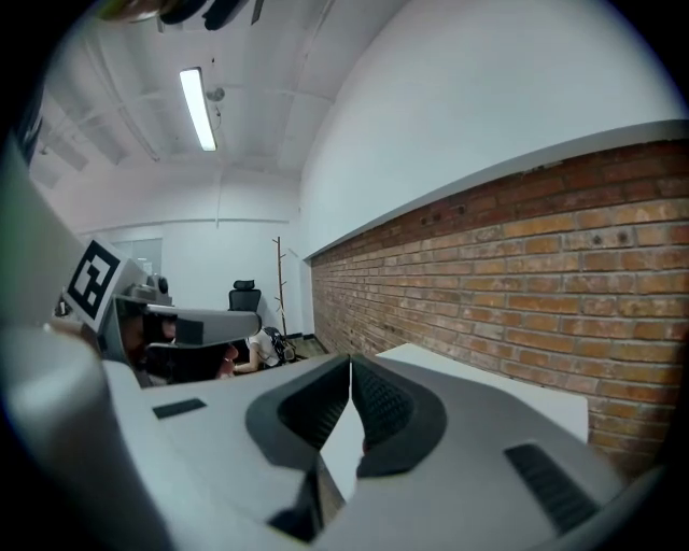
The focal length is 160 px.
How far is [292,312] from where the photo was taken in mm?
2725

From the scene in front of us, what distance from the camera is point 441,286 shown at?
2.132 ft

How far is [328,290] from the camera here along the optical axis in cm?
196.7

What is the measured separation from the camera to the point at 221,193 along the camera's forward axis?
2.238 m

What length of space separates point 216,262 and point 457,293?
10.071 ft

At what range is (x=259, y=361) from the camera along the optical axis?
4.127 feet

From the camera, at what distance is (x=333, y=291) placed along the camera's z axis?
1841mm

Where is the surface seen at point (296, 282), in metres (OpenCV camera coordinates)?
(-0.946, 0.180, 2.793)

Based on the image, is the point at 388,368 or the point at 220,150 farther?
the point at 220,150

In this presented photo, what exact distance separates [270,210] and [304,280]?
140.2 cm

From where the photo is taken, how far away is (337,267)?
169.4cm

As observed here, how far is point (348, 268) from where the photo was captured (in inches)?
58.11

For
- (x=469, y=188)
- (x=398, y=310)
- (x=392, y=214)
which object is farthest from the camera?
(x=398, y=310)

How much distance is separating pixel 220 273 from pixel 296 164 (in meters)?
2.320

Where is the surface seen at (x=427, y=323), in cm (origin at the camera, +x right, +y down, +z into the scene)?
(37.3, 24.4, 71.3)

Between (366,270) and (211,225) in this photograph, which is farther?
(211,225)

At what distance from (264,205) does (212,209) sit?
0.918 m

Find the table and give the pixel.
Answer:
(560, 410)
